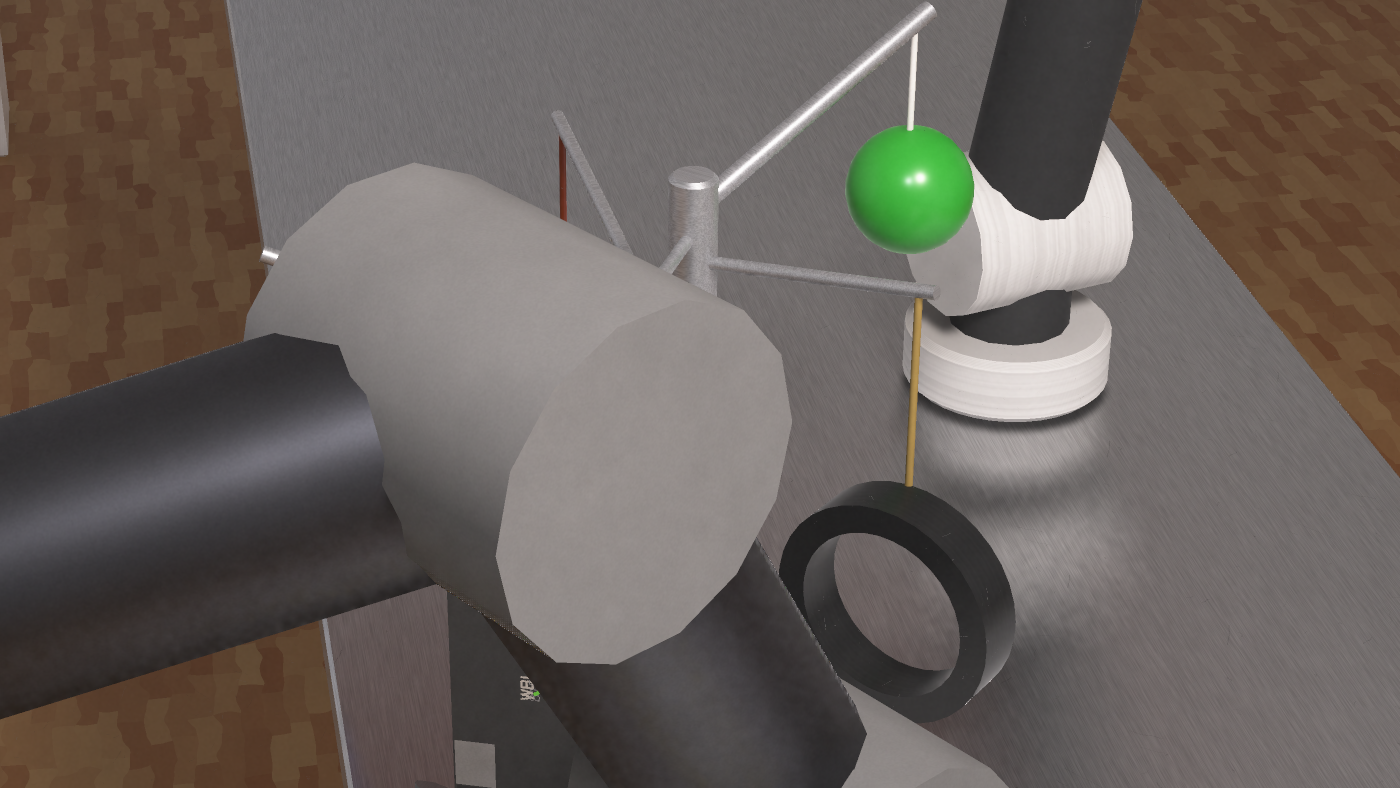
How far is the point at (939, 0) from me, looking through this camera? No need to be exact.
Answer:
Close to 7 feet.
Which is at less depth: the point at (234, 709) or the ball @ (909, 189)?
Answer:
The nearer one is the ball @ (909, 189).
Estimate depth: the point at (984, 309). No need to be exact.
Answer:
It's about 5 feet away.
